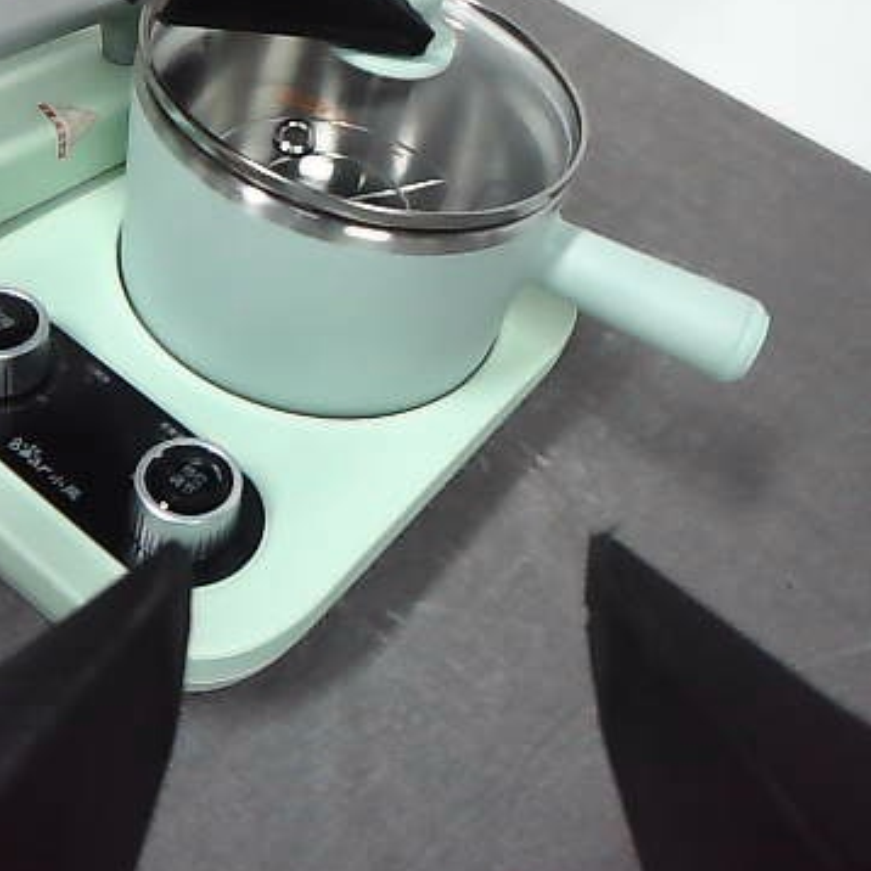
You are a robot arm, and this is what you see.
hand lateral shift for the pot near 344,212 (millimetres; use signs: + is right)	-13
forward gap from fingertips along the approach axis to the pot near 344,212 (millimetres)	211
